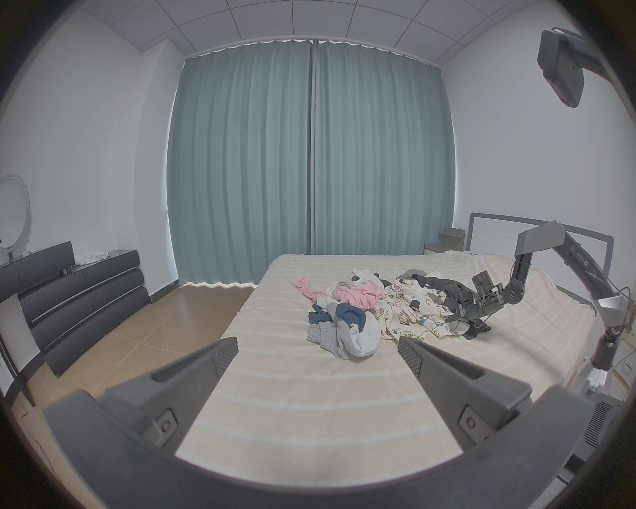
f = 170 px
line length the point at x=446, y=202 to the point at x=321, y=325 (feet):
7.1
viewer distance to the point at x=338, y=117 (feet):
4.6
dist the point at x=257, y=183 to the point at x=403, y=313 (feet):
5.2
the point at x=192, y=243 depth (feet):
5.3
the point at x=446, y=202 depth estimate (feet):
5.7
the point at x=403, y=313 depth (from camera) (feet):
1.7
